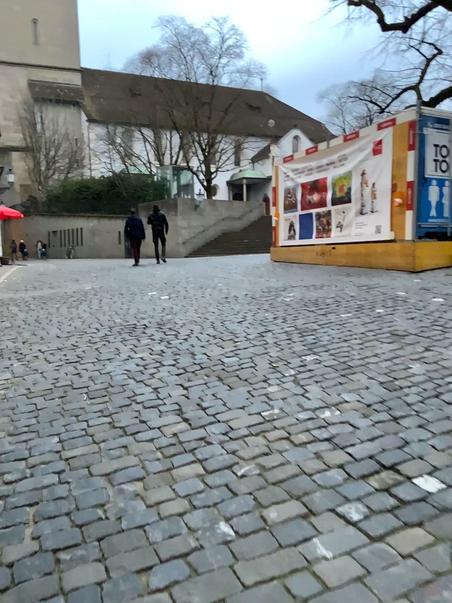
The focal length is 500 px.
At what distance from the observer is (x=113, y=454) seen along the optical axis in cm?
269

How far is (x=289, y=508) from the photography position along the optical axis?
7.11ft

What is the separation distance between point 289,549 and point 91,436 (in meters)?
1.46

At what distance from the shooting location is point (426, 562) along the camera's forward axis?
1805mm

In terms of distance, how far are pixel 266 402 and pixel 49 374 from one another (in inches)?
75.6

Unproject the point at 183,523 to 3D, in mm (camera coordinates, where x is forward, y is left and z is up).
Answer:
(2084, 172, -949)

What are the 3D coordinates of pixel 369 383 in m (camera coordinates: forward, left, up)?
(3.55, -1.03, -0.63)

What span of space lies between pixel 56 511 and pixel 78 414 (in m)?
1.10

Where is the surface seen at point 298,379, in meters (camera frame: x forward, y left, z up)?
(3.73, -0.55, -0.63)

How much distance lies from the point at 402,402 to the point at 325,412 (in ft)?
1.71

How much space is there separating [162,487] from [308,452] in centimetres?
79

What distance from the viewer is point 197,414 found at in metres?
3.19

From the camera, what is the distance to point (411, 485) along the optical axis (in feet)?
7.52

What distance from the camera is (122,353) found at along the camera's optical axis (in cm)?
467

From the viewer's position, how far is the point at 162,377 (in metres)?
3.98

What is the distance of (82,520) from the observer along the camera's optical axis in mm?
2131

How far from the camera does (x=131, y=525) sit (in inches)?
82.1
